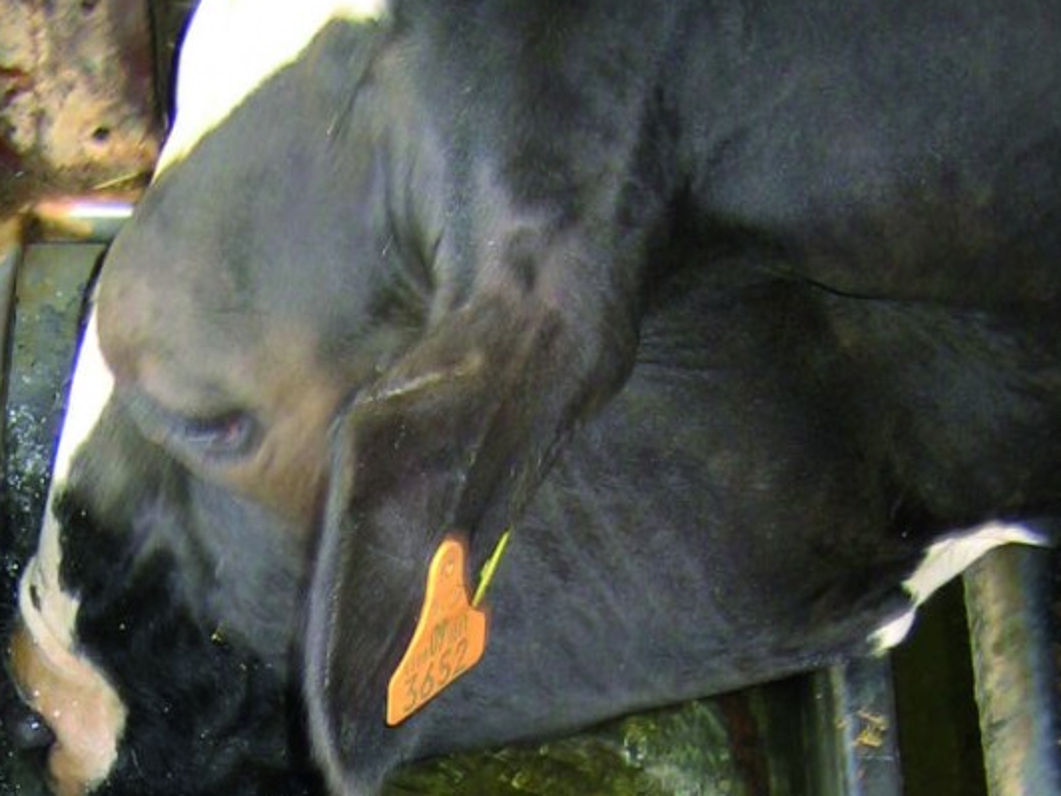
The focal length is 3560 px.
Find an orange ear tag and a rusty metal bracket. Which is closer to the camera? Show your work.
Orange ear tag: pixel (441, 637), depth ≈ 134.0 cm
Rusty metal bracket: pixel (54, 82), depth ≈ 180.7 cm
Comparison: 134.0 < 180.7
Closer: orange ear tag
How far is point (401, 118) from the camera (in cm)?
136.9
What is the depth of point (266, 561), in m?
1.54
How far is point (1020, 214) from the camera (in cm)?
136.5
